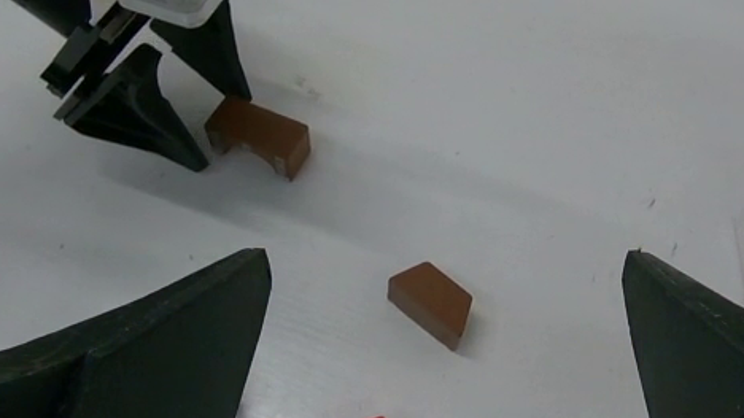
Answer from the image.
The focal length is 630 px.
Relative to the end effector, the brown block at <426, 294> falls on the left.
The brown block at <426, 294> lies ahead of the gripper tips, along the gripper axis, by 9.9 cm.
